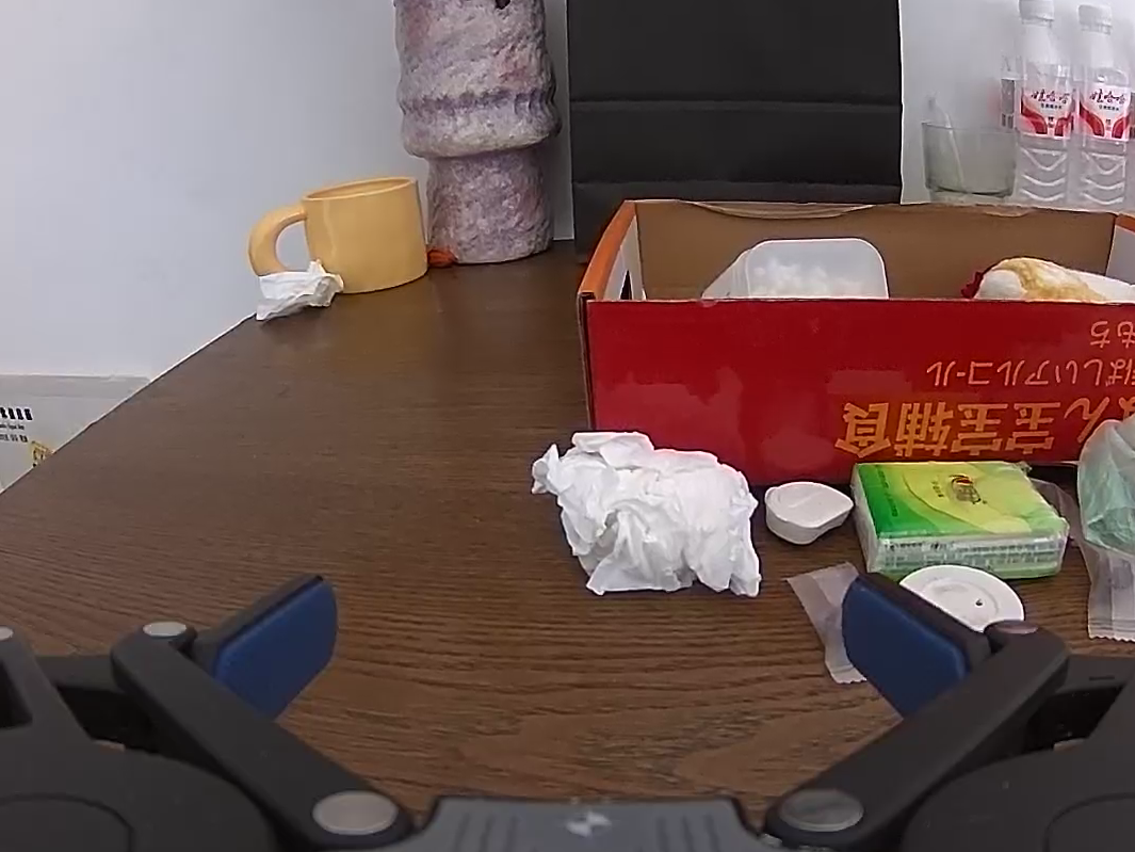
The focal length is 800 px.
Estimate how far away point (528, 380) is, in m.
0.412
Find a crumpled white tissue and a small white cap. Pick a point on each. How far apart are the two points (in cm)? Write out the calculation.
Crumpled white tissue: at (655, 525), depth ≈ 23.6 cm
Small white cap: at (801, 508), depth ≈ 25.8 cm
Gap across the image ≈ 5.1 cm
Depth gap = 25.8 - 23.6 = 2.2 cm
Straight-line distance = √(gap across the image² + depth gap²) = √(5.1² + 2.2²) = 5.6 cm
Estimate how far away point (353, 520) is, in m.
0.293
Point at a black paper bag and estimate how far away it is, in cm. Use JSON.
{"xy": [734, 19], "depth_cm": 54.5}
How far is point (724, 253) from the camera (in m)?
0.475
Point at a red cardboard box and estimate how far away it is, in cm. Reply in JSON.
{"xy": [959, 379], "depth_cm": 25.4}
